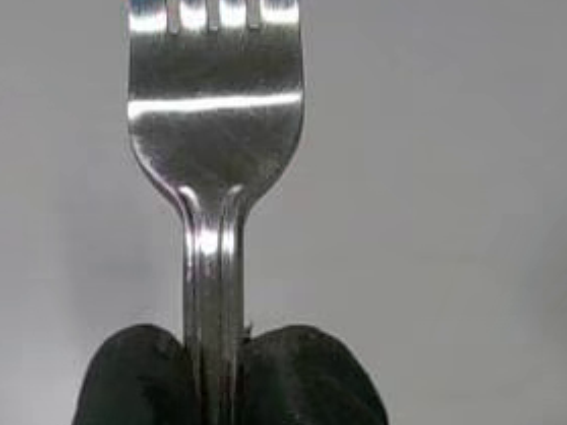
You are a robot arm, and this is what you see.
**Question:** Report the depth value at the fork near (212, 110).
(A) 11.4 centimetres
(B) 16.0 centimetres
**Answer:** (A) 11.4 centimetres

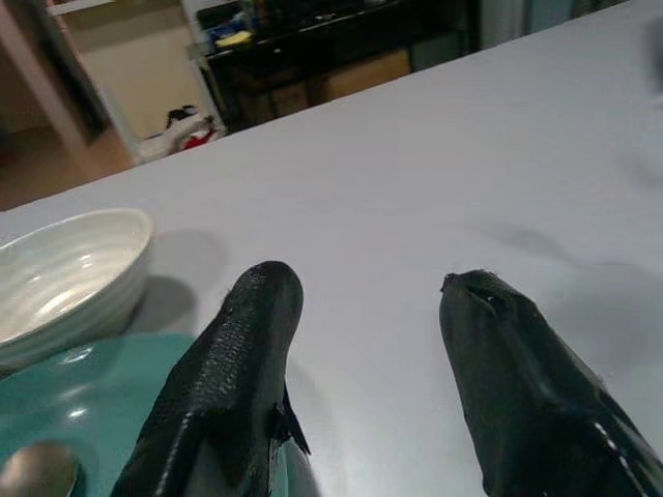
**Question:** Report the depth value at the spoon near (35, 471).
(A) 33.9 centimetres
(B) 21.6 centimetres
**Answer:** (B) 21.6 centimetres

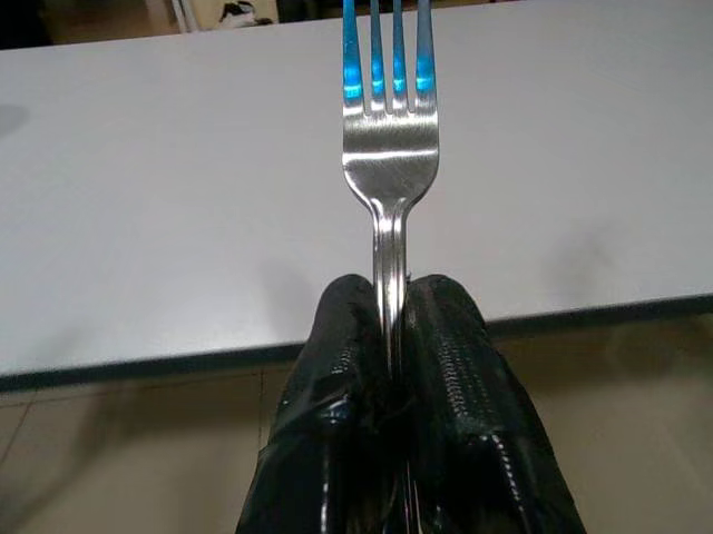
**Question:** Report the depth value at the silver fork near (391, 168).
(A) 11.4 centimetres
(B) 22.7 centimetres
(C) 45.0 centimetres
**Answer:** (A) 11.4 centimetres

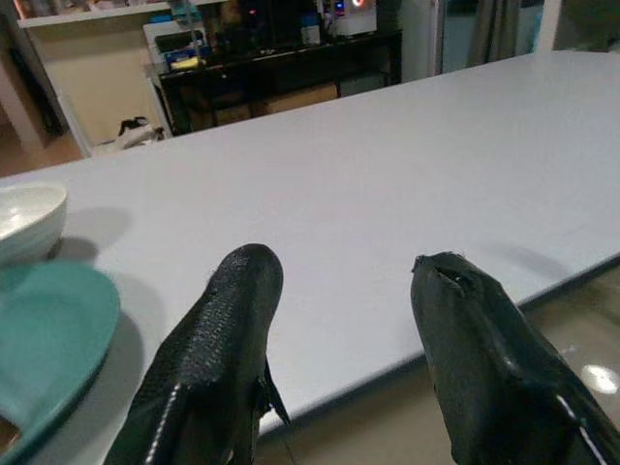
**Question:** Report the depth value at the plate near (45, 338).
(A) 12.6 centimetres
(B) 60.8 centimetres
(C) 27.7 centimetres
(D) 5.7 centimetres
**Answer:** (C) 27.7 centimetres

